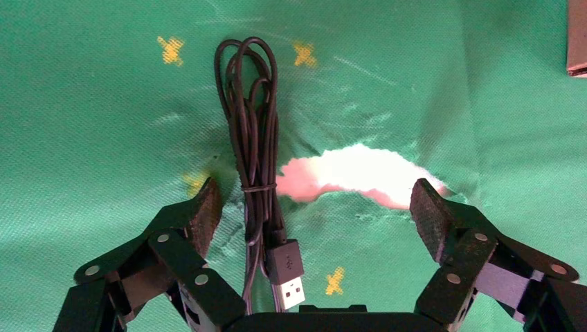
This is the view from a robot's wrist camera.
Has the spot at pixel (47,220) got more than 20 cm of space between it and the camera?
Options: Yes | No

No

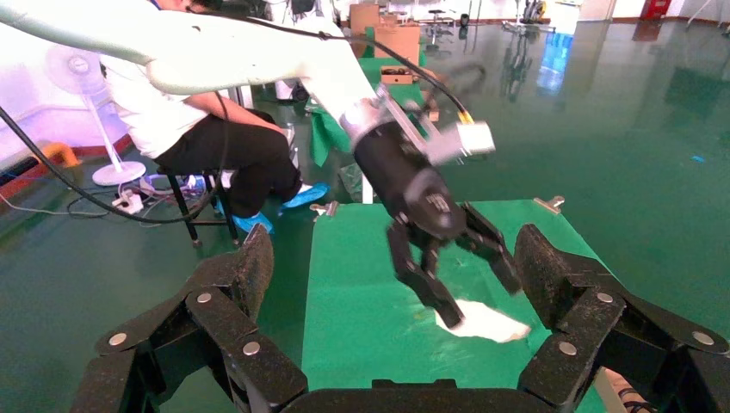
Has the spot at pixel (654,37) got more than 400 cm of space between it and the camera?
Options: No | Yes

No

